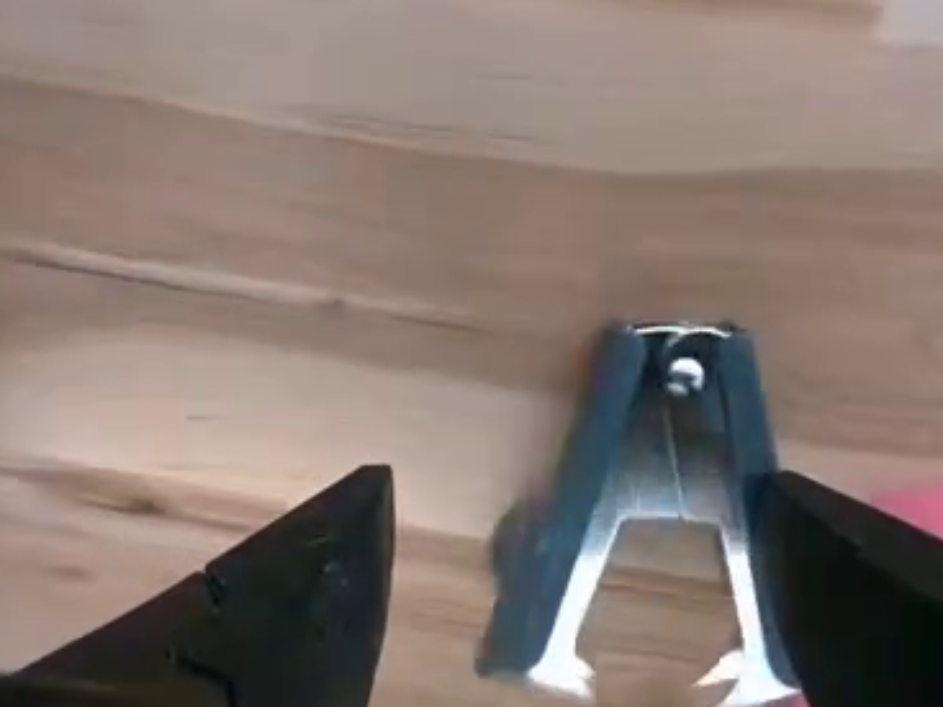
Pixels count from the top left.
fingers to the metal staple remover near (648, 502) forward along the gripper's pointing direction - 1.8cm
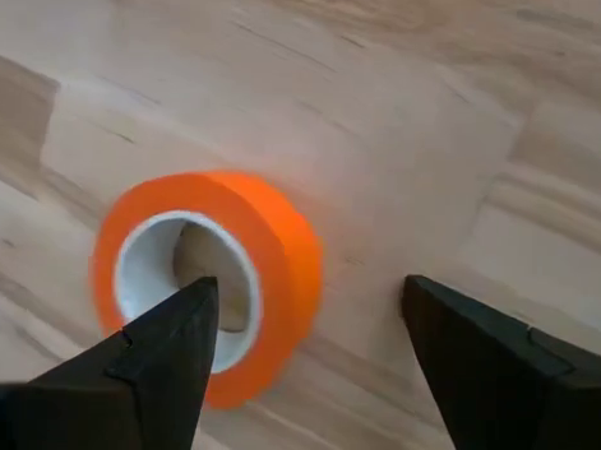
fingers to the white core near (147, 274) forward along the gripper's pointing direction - 1.9cm
